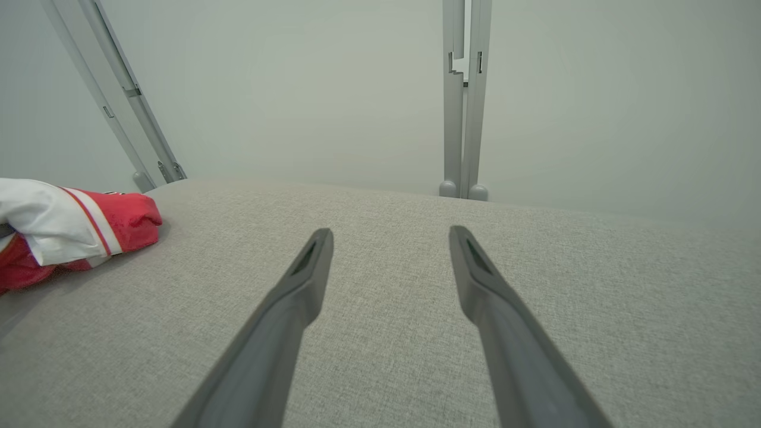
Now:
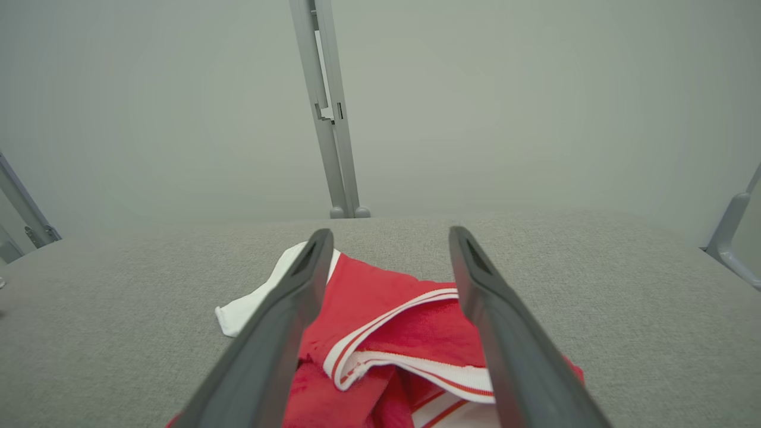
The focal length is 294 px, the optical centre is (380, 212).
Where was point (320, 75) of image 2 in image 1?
[462, 14]
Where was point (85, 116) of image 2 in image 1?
[210, 60]
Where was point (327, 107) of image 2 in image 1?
[463, 57]
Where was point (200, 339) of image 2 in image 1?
[314, 343]
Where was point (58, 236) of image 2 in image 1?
[184, 174]
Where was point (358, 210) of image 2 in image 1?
[474, 188]
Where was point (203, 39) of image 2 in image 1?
out of view
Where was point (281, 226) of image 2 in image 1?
[402, 200]
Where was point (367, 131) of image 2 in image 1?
[510, 90]
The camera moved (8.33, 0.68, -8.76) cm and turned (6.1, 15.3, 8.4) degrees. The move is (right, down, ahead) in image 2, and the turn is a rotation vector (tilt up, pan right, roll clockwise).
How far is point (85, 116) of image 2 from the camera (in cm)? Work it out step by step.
Match in image 1: (210, 60)
Lens distortion: too large to triangulate
Depth ≈ 72.8 cm
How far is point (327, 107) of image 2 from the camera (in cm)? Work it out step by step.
Match in image 1: (463, 57)
Lens distortion: small
Corrected for the turn = (463, 57) rotated by (-6.1, -15.3, -8.4) degrees = (361, 95)
Shift in x = 361 - 327 = 34 px
Pixels from centre = 361 - 380 = -19 px
Depth = (focal length * move right - pixels from centre * move ahead) / shift = (294 * 8.33 - (-19) * (-8.76)) / 34 = (2449.02 - 166.44) / 34 = 2282.58 / 34 = 67.1 cm
